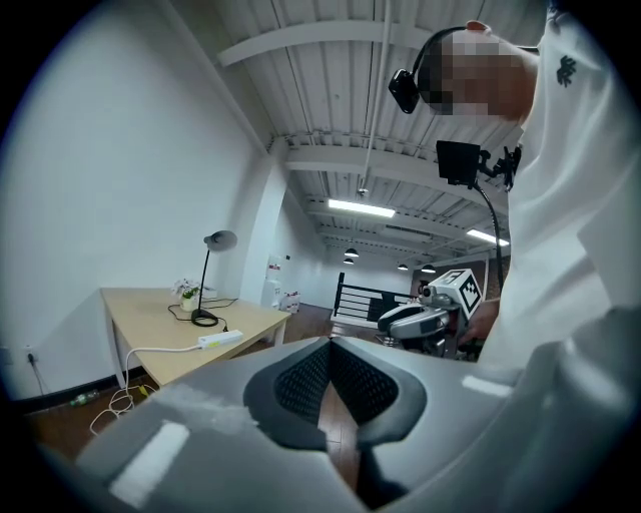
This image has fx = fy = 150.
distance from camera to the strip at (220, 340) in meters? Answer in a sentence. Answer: The distance from the camera to the strip at (220, 340) is 0.49 m.
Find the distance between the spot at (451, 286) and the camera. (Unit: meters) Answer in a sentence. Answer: Measured from the camera, the spot at (451, 286) is 0.21 m away.
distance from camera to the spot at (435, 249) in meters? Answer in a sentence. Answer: The distance from the camera to the spot at (435, 249) is 4.08 m.
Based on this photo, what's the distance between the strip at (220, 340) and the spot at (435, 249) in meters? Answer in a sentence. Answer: Measured point to point, the strip at (220, 340) and the spot at (435, 249) are 5.34 m apart.
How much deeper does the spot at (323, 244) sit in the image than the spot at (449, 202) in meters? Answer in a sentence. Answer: The distance from the camera to the spot at (323, 244) exceeds that to the spot at (449, 202) by 2.49 m.
